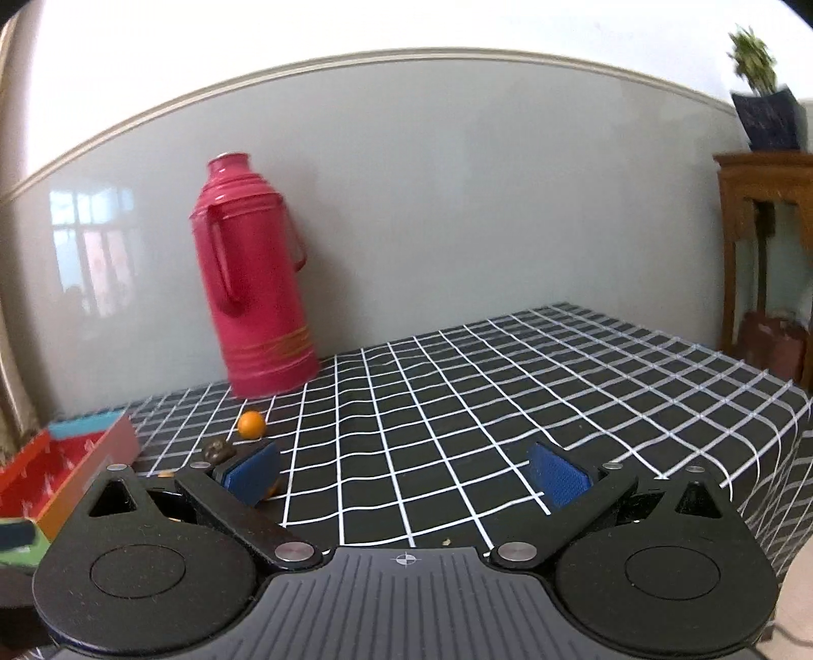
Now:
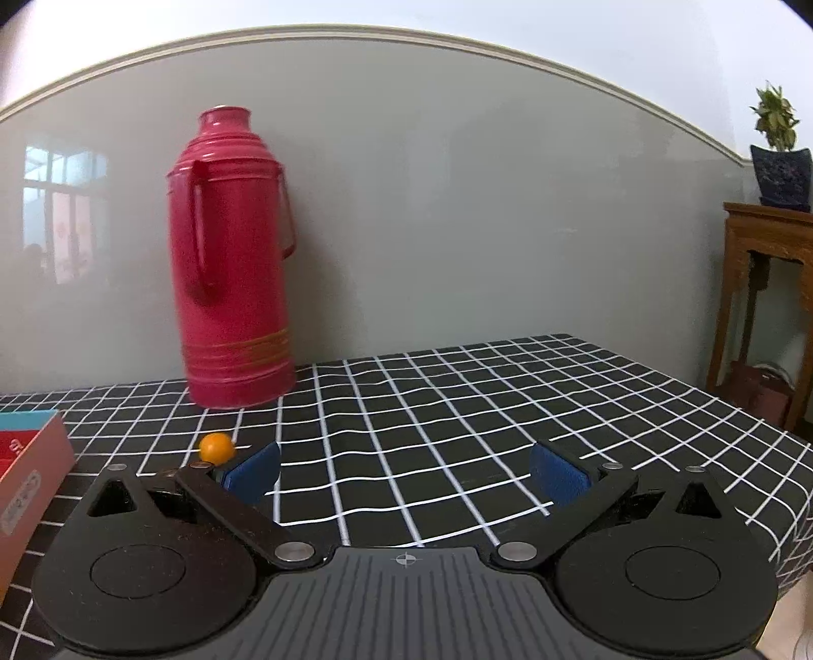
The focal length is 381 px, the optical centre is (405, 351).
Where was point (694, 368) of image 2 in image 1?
[709, 323]
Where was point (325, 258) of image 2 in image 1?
[334, 263]
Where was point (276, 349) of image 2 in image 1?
[298, 345]
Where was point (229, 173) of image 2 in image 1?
[239, 209]
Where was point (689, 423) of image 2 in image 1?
[662, 374]
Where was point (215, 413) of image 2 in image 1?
[252, 402]
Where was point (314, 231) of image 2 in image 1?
[322, 241]
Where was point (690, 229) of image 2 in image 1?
[688, 186]
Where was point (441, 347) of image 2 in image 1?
[446, 327]
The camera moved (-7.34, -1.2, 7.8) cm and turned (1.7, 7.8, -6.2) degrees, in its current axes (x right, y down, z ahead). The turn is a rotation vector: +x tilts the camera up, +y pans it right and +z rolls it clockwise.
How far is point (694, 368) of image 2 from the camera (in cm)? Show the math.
In image 1: (709, 323)
Lens distortion: too large to triangulate
Depth: about 89.5 cm
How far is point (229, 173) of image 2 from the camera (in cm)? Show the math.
In image 1: (239, 209)
Lens distortion: too large to triangulate
Depth: about 34.6 cm
